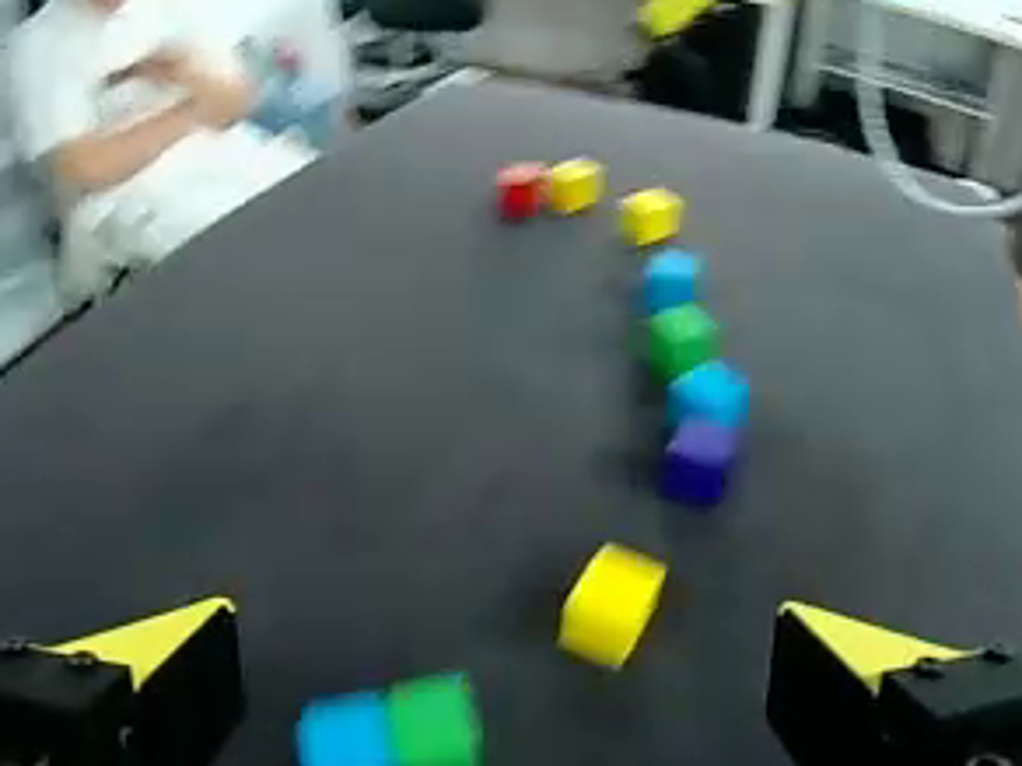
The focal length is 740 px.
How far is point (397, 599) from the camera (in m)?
0.32
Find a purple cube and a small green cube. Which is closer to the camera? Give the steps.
Purple cube: pixel (698, 459), depth ≈ 35.5 cm
Small green cube: pixel (435, 711), depth ≈ 24.8 cm
Comparison: 24.8 < 35.5
Answer: small green cube
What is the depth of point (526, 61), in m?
2.99
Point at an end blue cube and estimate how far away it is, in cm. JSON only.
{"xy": [673, 274], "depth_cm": 49.2}
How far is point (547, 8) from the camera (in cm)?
282.0
